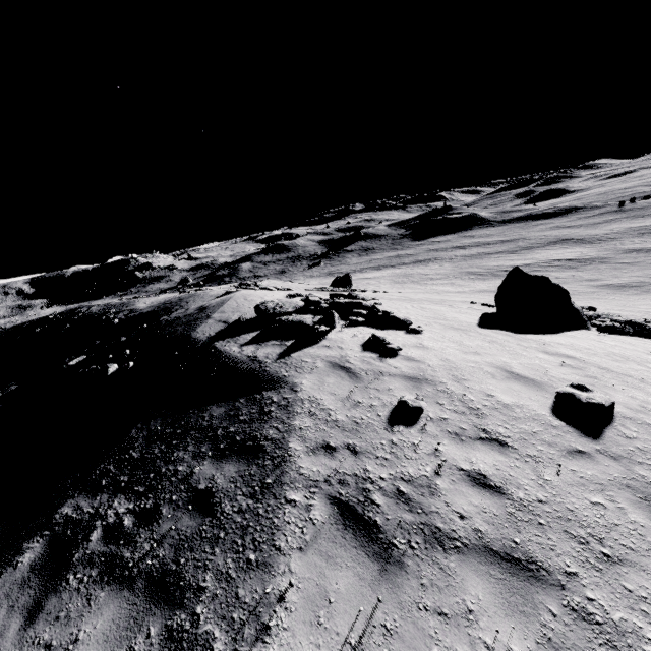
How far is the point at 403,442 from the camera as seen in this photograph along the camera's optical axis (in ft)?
18.1

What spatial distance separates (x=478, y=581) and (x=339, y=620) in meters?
1.57

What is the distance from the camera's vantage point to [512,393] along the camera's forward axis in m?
7.13

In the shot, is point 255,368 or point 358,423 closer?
point 358,423

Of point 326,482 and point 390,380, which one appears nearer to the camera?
point 326,482

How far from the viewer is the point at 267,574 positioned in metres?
3.66

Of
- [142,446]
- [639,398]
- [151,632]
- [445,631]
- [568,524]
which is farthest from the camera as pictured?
[639,398]

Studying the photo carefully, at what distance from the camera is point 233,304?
14.3 metres

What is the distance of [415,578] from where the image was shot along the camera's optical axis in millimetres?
3580

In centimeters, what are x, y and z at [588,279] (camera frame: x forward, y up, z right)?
(3772, 536, 3047)

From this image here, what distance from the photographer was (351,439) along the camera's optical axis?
5.59 metres

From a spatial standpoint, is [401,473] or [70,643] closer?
[70,643]

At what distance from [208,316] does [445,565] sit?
11.6m

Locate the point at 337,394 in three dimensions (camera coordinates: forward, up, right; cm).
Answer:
(687, -145, 25)

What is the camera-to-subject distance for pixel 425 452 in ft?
17.4

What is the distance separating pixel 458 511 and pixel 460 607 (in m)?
1.16

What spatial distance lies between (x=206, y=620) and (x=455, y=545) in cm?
287

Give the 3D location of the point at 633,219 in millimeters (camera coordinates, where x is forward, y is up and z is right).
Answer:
(75188, 24553, 71076)

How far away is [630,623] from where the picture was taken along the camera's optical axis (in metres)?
3.21

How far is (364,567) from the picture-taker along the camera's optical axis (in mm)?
3689

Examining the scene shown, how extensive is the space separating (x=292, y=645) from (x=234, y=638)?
60 centimetres

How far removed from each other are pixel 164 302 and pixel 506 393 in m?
29.8

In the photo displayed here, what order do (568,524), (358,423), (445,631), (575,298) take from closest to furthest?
(445,631) → (568,524) → (358,423) → (575,298)
